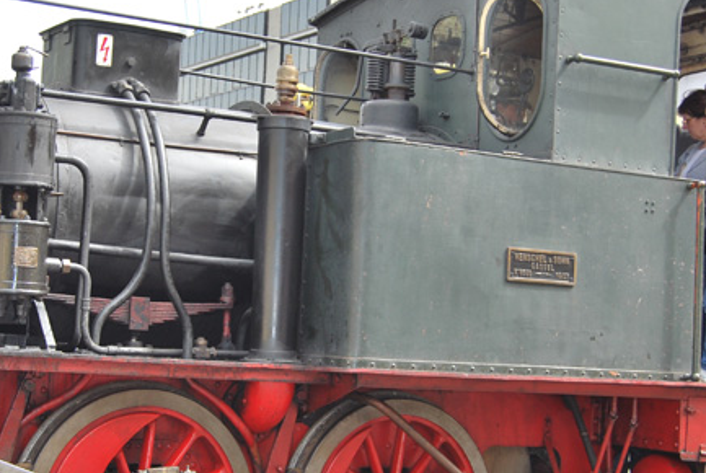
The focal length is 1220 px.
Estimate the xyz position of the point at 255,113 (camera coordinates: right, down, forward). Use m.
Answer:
(-0.49, -0.61, 6.07)

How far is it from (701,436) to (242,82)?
291 cm

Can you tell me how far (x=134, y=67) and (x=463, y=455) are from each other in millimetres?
2382

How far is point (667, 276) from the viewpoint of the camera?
5.87m

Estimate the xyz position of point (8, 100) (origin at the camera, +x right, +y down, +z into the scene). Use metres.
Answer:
(-1.37, -0.54, 4.81)

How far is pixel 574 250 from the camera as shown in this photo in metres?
5.63

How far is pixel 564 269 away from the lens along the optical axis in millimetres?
5593

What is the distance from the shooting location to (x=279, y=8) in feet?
95.7

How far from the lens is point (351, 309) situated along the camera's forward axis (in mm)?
5106

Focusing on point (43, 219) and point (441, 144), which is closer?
point (43, 219)

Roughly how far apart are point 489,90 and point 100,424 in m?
2.46

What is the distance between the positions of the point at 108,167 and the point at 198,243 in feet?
1.78

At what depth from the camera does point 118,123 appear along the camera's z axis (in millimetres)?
5493

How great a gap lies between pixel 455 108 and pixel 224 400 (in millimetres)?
1892

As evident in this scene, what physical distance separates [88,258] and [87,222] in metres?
0.26

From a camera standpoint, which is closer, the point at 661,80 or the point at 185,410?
the point at 185,410

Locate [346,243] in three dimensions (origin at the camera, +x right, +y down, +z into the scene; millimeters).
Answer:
(-29, 31, 5167)

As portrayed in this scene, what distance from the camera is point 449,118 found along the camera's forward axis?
6150 millimetres

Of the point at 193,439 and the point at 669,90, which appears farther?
the point at 669,90

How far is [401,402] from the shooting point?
5.50m

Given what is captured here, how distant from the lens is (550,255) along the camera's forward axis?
5563mm
